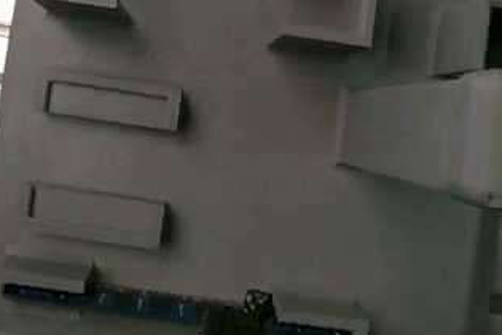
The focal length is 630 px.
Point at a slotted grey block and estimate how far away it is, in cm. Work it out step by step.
Pixel: (494, 139)
Opposite edges: (465, 197), (480, 72)
Span in the image = √((480 - 465)² + (197 - 72)²) = 126 px
Real span ≈ 2.7 cm
Distance = focal length · real span / span in the image = 630 · 2.7 / 126 = 13.5 cm
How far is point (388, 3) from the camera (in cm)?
26.8
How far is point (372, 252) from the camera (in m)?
0.265
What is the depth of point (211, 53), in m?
0.264
